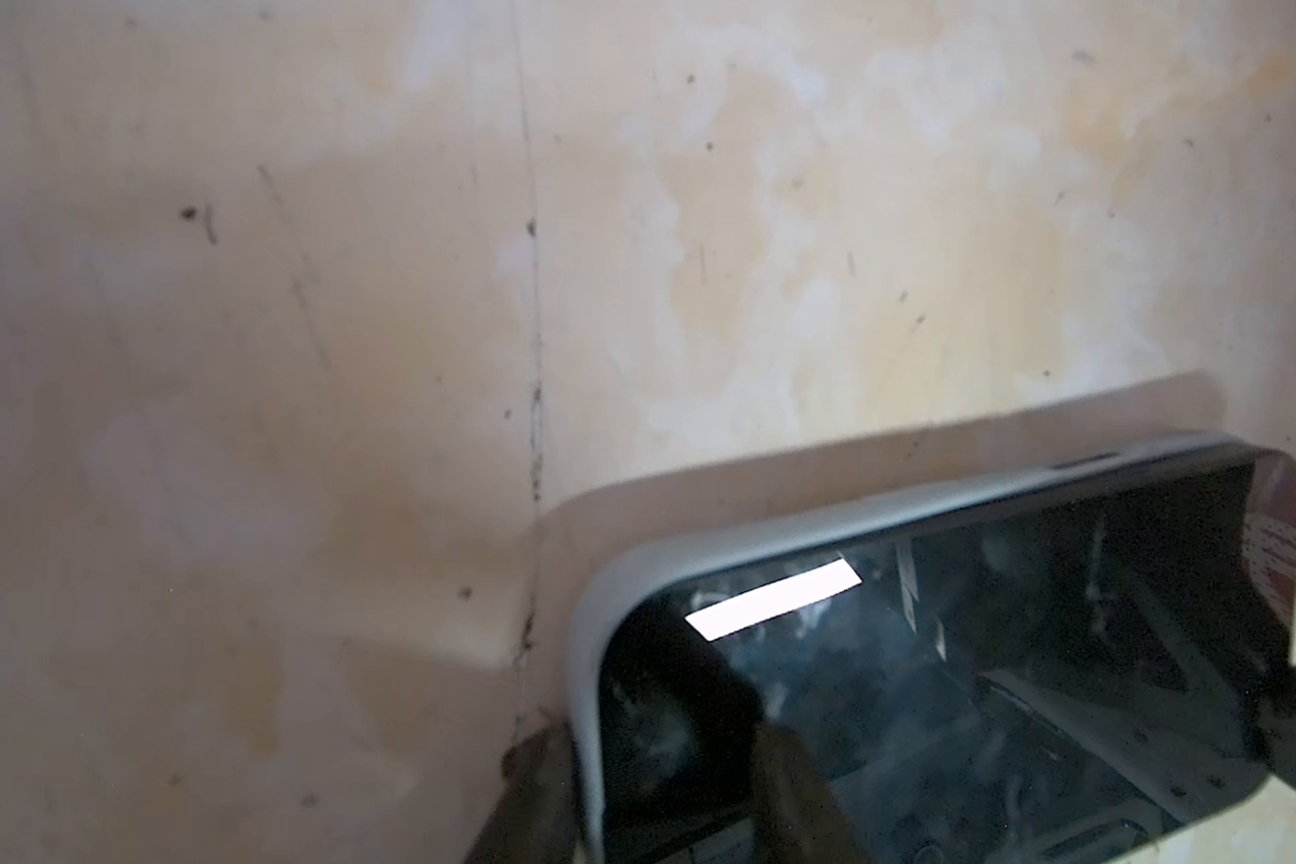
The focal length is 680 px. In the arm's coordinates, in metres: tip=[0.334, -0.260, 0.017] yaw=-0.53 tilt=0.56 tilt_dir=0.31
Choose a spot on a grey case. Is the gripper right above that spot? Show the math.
Grey case: pixel (591, 621)
Going straight down, the gripper lands at: (662, 775)
Offset right in the image ≈ -0.009 m
Offset up in the image ≈ 0.020 m
Image right, in the arm's axes = (cos(yaw), sin(yaw)) = (cos(-0.53), sin(-0.53)) = (0.863, -0.506)
Image up, in the arm's axes = (-sin(yaw), cos(yaw)) = (0.506, 0.863)
Move = offset right * image right + offset up * image up = -0.009 * (0.863, -0.506) + 0.020 * (0.506, 0.863) = (0.002, 0.022) m
Goal = tip + move = (0.334, -0.260) + (0.002, 0.022) = (0.336, -0.238) m
Distance to move = sqrt(0.002^2 + 0.022^2) = 0.022 m
Lined up (within 0.02 m)? 0.022 >= 0.02, so no
